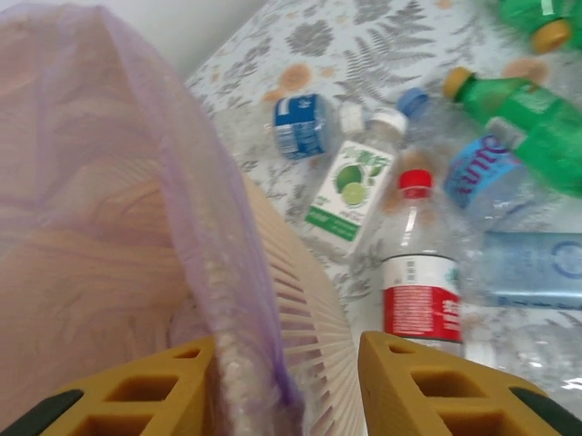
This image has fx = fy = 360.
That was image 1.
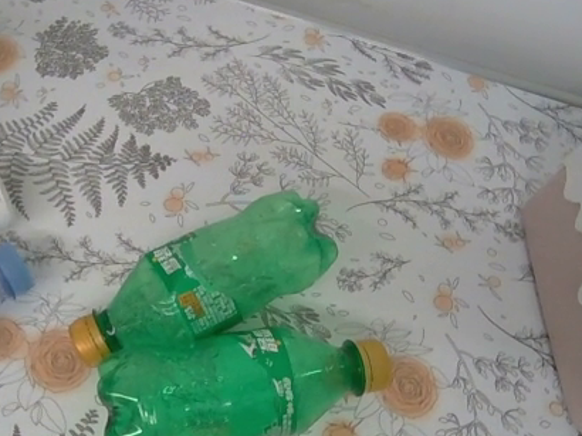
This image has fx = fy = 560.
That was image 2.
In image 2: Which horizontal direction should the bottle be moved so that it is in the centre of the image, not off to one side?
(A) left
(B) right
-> B
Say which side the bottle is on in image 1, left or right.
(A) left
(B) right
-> B
